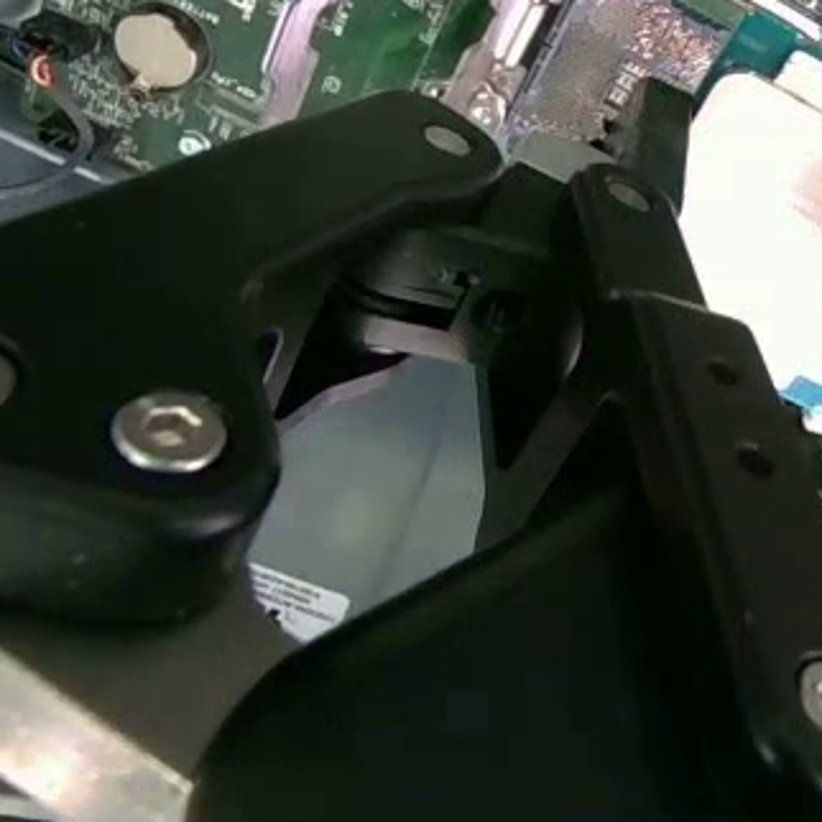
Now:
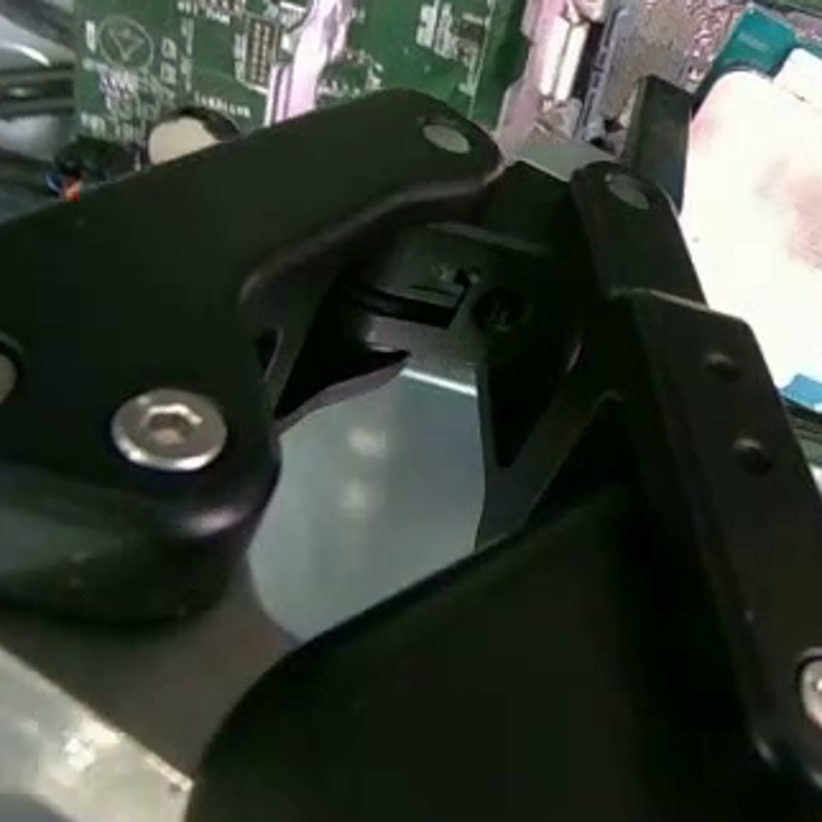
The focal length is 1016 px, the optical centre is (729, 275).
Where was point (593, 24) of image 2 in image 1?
[550, 6]
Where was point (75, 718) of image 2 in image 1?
on the gripper
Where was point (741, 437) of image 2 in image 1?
on the gripper
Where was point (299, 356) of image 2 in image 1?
on the gripper
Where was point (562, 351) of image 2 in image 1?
on the gripper
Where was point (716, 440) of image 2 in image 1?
on the gripper
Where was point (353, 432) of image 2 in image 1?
hidden
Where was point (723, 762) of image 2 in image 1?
on the gripper
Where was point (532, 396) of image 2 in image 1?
on the gripper
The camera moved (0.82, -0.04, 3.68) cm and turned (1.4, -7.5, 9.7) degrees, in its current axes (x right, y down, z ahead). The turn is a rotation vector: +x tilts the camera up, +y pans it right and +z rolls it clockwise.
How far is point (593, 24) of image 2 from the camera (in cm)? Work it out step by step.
Match in image 1: (550, 6)
Lens distortion: small
Corrected for the turn = (550, 6) rotated by (-1.4, 7.5, -9.7) degrees = (645, 59)
Shift in x = 645 - 593 = 52 px
Pixels from centre = 645 - 729 = -84 px
Depth = (focal length * move right - pixels from centre * move ahead) / shift = (1016 * 0.82 - (-84) * 3.68) / 52 = (833.12 - (-309.12)) / 52 = 1142.24 / 52 = 22.0 cm
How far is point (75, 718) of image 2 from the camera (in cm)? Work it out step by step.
Match in image 1: it moves with the camera, so can't triangulate
Estimated depth ≈ 5.8 cm
